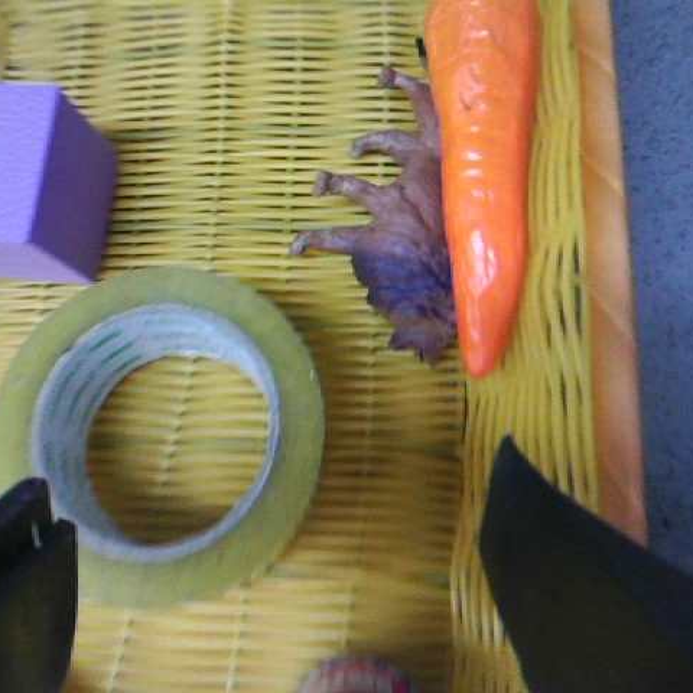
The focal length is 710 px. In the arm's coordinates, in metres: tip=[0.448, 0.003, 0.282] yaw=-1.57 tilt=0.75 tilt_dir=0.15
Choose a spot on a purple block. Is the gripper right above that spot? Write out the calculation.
Purple block: at (0, 186)
Spot straight below the gripper: (334, 572)
Gap right in the image: about -0.108 m
Gap up in the image: about 0.130 m
Image right, in the arm's axes = (cos(yaw), sin(yaw)) = (cos(-1.57), sin(-1.57)) = (0.001, -1.000)
Image up, in the arm's axes = (-sin(yaw), cos(yaw)) = (1.000, 0.001)
Move = gap right * image right + gap up * image up = -0.108 * (0.001, -1.000) + 0.130 * (1.000, 0.001) = (0.130, 0.108) m
New position = tip + move = (0.448, 0.003) + (0.130, 0.108) = (0.578, 0.111) m
Distance to move = sqrt(0.130^2 + 0.108^2) = 0.169 m
Lined up (within 0.02 m)? 0.169 >= 0.02, so no
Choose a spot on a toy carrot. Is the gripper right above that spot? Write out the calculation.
Toy carrot: at (482, 42)
Spot straight below the gripper: (334, 572)
Gap right in the image: about 0.064 m
Gap up in the image: about 0.170 m
Image right, in the arm's axes = (cos(yaw), sin(yaw)) = (cos(-1.57), sin(-1.57)) = (0.001, -1.000)
Image up, in the arm's axes = (-sin(yaw), cos(yaw)) = (1.000, 0.001)
Move = gap right * image right + gap up * image up = 0.064 * (0.001, -1.000) + 0.170 * (1.000, 0.001) = (0.170, -0.064) m
New position = tip + move = (0.448, 0.003) + (0.170, -0.064) = (0.618, -0.061) m
Distance to move = sqrt(0.170^2 + (-0.064)^2) = 0.182 m
Lined up (within 0.02 m)? 0.182 >= 0.02, so no
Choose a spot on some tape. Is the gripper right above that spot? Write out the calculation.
Tape: at (142, 316)
Spot straight below the gripper: (334, 572)
Gap right in the image: about -0.061 m
Gap up in the image: about 0.085 m
Image right, in the arm's axes = (cos(yaw), sin(yaw)) = (cos(-1.57), sin(-1.57)) = (0.001, -1.000)
Image up, in the arm's axes = (-sin(yaw), cos(yaw)) = (1.000, 0.001)
Move = gap right * image right + gap up * image up = -0.061 * (0.001, -1.000) + 0.085 * (1.000, 0.001) = (0.085, 0.061) m
New position = tip + move = (0.448, 0.003) + (0.085, 0.061) = (0.533, 0.064) m
Distance to move = sqrt(0.085^2 + 0.061^2) = 0.105 m
Lined up (within 0.02 m)? 0.105 >= 0.02, so no
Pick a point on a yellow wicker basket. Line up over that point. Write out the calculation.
Yellow wicker basket: at (225, 100)
Spot straight below the gripper: (334, 572)
Gap right in the image: about -0.037 m
Gap up in the image: about 0.203 m
Image right, in the arm's axes = (cos(yaw), sin(yaw)) = (cos(-1.57), sin(-1.57)) = (0.001, -1.000)
Image up, in the arm's axes = (-sin(yaw), cos(yaw)) = (1.000, 0.001)
Move = gap right * image right + gap up * image up = -0.037 * (0.001, -1.000) + 0.203 * (1.000, 0.001) = (0.203, 0.037) m
New position = tip + move = (0.448, 0.003) + (0.203, 0.037) = (0.651, 0.040) m
Distance to move = sqrt(0.203^2 + 0.037^2) = 0.206 m
Already lined up (within 0.02 m)? 0.206 >= 0.02, so no
